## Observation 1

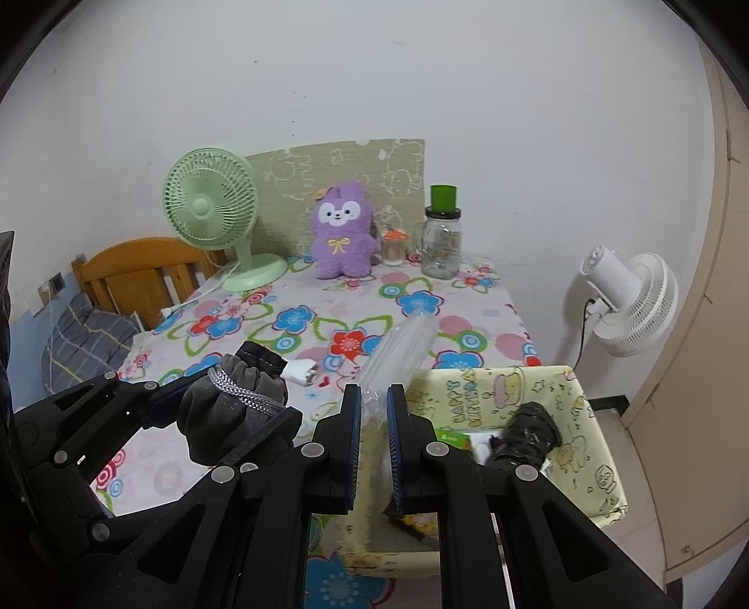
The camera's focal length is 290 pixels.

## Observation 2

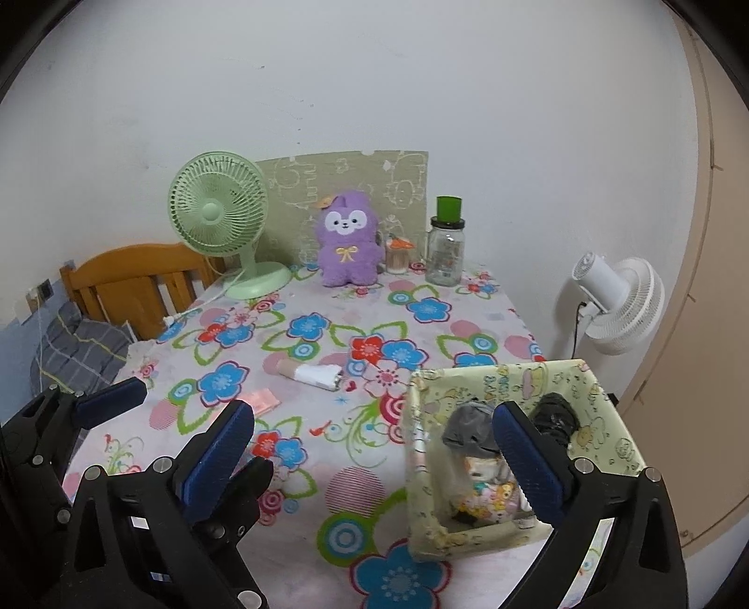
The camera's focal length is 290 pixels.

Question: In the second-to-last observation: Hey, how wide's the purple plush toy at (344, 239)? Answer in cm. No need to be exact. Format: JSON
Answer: {"result_cm": 13}

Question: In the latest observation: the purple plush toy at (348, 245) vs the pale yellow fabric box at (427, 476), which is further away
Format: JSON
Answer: {"result": "purple plush toy"}

